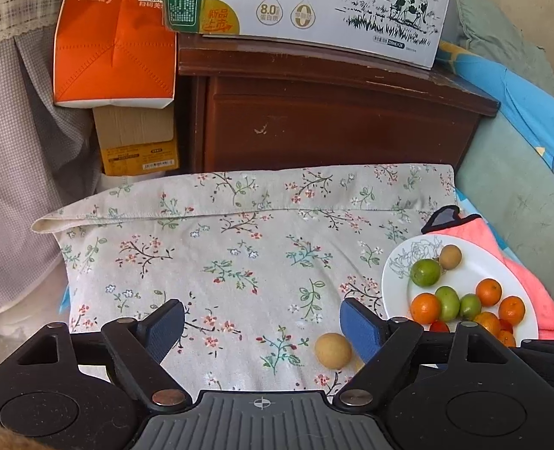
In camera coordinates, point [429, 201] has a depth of 45.3 centimeters.
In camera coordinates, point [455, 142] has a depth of 45.9 centimeters.
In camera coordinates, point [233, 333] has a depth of 24.6 centimeters.
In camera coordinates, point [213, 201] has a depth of 34.7 centimeters.
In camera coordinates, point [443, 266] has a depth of 32.1 centimeters.
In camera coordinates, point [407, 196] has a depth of 42.7 centimeters.
